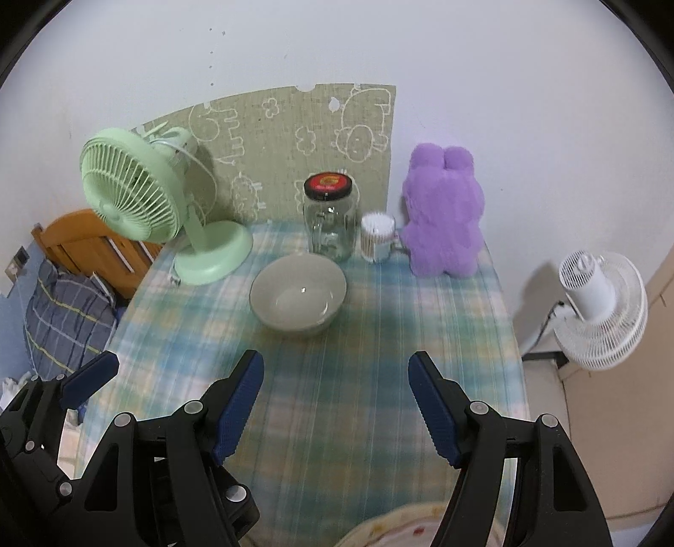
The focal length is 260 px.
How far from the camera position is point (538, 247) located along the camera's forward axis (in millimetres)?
502

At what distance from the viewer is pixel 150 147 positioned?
226 millimetres

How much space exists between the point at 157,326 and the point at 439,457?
18.94 inches

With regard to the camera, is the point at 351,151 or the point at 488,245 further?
the point at 488,245

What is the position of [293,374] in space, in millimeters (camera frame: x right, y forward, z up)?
(-58, 324, -133)

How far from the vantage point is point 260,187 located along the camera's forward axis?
48.7 centimetres

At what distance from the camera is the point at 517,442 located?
0.06m

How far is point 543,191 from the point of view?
39.5 centimetres

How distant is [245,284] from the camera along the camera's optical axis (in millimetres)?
432

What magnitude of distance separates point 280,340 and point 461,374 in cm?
26.0

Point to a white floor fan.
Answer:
(600,302)

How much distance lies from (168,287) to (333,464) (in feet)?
1.40

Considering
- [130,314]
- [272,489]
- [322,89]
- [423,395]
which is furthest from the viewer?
[130,314]

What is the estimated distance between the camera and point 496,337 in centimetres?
34.0

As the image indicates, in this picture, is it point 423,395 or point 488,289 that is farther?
point 488,289

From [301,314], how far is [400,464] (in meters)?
0.24

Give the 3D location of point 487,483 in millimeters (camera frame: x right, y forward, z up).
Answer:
(38, 41, -52)

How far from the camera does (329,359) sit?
33.7cm
